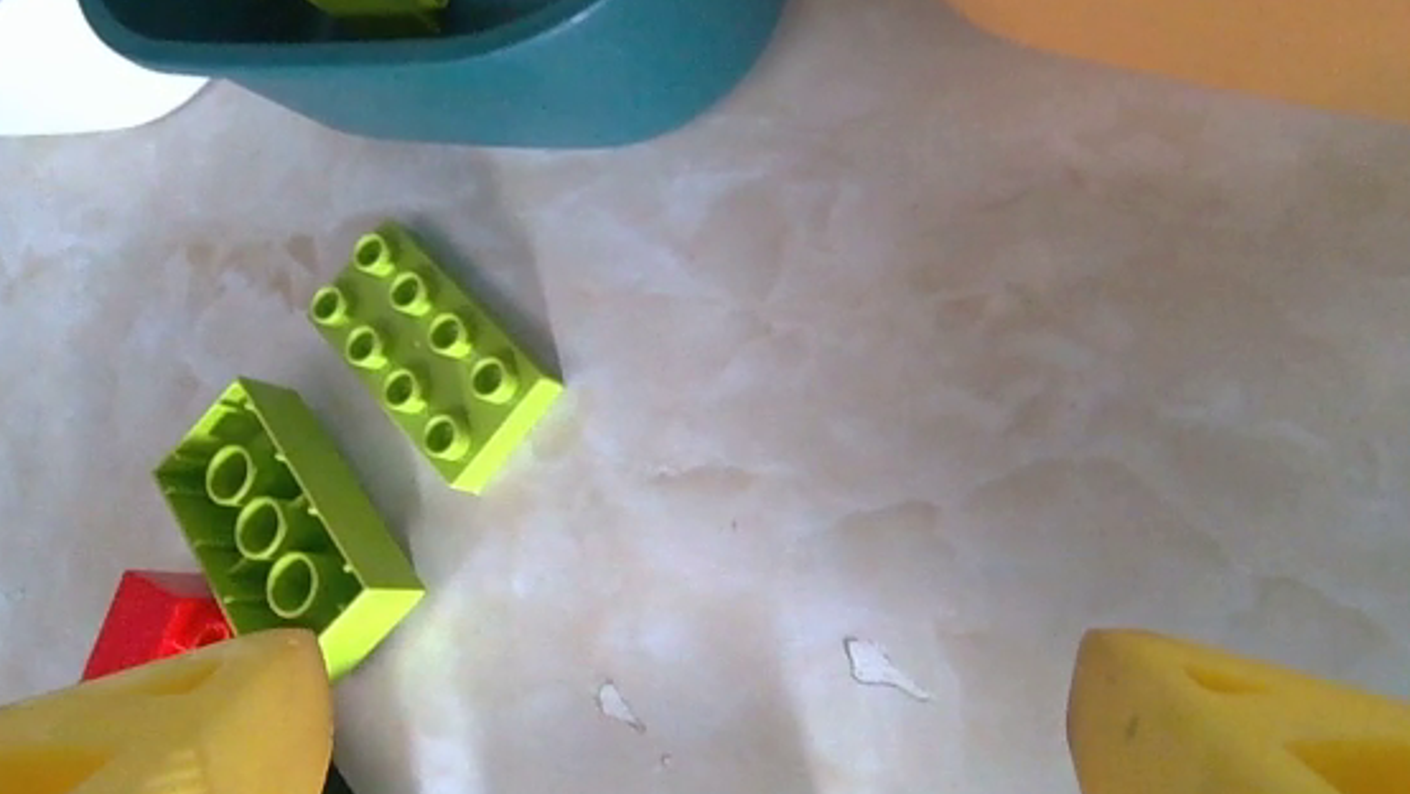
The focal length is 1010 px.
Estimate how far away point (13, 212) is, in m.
0.31
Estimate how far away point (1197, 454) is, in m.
0.17
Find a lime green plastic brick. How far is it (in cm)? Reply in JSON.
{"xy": [291, 540], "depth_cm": 21.2}
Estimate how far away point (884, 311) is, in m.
0.20
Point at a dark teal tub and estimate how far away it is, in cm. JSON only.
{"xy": [556, 57], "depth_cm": 17.1}
